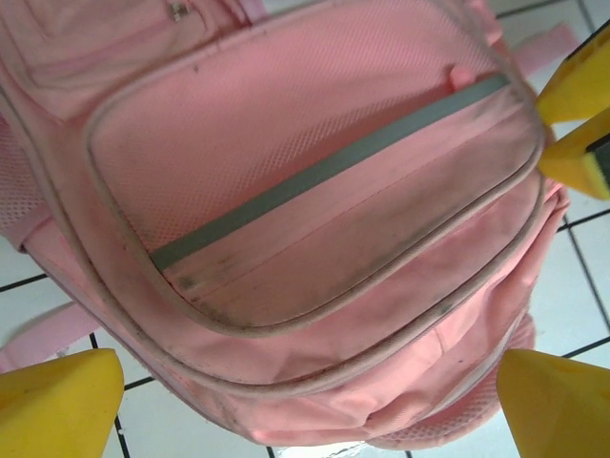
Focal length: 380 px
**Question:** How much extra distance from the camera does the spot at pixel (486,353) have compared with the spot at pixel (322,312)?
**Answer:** 5.1 centimetres

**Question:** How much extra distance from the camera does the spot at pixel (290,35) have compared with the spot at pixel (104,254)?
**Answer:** 3.6 centimetres

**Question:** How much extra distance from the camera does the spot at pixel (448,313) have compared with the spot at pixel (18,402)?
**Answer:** 10.7 centimetres

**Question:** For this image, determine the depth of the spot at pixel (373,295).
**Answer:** 17.2 centimetres

